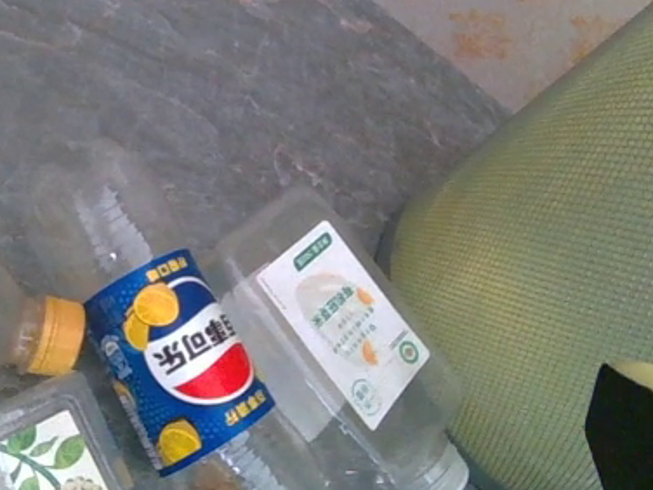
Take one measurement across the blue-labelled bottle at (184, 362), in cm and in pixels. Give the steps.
Physical size ~ 5.4 cm
Edges: (119, 395), (237, 337)
Apparent size = sqrt((237 - 119)**2 + (395 - 337)**2) = 131 px
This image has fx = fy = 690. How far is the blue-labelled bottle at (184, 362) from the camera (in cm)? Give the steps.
Depth = focal length * physical size / apparent size = 690 * 5.4 / 131 = 28.4 cm
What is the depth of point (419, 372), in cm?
33.6
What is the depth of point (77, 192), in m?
0.29
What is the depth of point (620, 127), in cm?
29.2
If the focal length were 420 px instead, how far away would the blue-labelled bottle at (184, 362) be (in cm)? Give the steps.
Depth = focal length * physical size / apparent size = 420 * 5.4 / 131 = 17.3 cm
